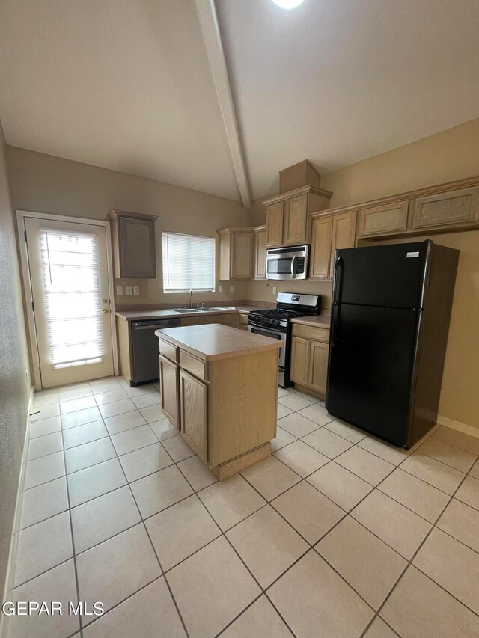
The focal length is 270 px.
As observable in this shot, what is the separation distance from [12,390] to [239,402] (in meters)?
1.54

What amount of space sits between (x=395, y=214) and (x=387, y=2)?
1452mm

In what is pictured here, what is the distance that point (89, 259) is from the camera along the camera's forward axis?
339 cm

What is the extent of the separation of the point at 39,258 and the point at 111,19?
2.32 meters

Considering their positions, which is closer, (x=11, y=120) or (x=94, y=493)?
(x=94, y=493)

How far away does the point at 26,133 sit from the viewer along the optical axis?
2.74 m

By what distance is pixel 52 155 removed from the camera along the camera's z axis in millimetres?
3041

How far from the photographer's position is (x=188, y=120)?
3.00 metres

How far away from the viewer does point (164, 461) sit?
2.07 m

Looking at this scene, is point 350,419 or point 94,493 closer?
point 94,493

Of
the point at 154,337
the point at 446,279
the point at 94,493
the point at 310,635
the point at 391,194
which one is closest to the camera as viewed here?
the point at 310,635

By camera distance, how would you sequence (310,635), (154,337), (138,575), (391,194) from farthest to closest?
1. (154,337)
2. (391,194)
3. (138,575)
4. (310,635)

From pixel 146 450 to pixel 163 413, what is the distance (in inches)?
15.0

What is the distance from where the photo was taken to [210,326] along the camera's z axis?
8.44ft

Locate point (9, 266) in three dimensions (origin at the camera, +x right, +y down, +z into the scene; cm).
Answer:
(-188, -43, 217)

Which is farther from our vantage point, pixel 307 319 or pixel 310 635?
pixel 307 319

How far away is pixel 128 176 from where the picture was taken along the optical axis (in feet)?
11.8

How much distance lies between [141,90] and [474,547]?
4.26 metres

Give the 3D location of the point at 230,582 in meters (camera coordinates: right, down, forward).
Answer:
(-0.04, 1.25, 1.26)

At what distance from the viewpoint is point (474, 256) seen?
2363mm

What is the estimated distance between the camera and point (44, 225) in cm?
305

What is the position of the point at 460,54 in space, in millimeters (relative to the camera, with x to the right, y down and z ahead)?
(1623, -1938, 1949)

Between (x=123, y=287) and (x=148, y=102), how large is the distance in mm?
2143
